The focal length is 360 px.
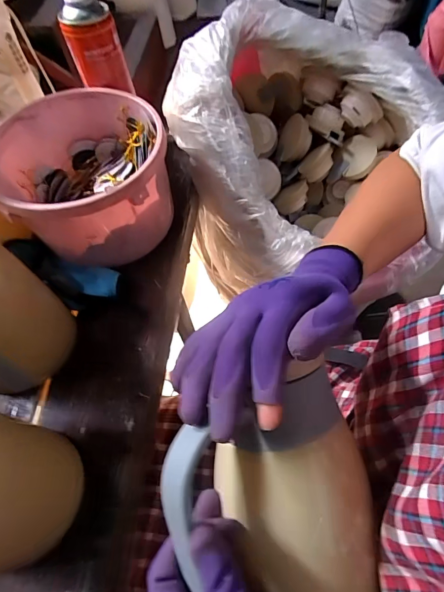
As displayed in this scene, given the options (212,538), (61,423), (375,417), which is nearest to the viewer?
(212,538)

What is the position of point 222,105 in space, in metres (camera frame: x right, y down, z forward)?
(0.004, -0.290, 0.606)

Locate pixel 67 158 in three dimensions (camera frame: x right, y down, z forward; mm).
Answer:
(-233, -204, 610)

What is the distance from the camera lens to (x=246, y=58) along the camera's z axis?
2.591ft

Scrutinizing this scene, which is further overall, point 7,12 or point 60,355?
point 7,12

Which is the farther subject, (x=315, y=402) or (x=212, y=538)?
(x=315, y=402)

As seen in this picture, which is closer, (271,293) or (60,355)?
(271,293)

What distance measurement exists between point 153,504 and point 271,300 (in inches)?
15.97

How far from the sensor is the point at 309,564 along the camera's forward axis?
23.8 cm

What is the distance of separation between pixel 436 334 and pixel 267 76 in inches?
27.74

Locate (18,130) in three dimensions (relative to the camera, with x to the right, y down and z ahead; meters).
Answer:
(-0.272, -0.217, 0.546)

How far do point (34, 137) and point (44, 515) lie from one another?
1.627ft

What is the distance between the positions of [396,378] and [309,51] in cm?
59.2

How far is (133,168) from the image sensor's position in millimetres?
558

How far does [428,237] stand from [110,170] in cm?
42.8

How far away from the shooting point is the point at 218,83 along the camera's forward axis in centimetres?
60.0

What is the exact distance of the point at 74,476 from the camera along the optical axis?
0.37m

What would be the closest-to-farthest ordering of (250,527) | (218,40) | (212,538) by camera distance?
1. (212,538)
2. (250,527)
3. (218,40)

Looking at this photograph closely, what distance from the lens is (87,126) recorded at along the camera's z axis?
58.8cm

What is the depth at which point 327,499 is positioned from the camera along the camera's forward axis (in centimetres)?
26.1

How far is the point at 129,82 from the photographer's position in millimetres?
574

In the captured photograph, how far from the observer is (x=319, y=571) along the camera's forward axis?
9.40 inches

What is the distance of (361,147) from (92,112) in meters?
0.49
